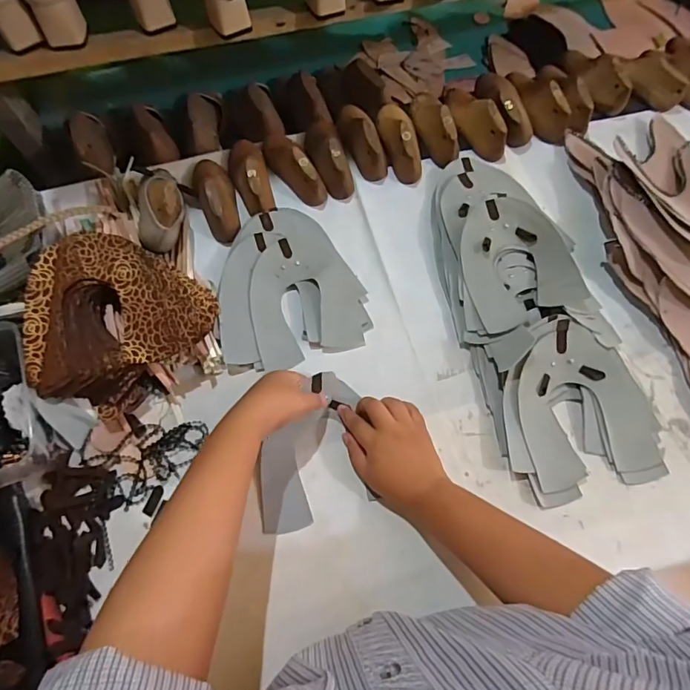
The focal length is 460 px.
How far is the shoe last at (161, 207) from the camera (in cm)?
59.3
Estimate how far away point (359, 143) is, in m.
0.639
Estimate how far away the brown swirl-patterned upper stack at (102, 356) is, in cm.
52.0
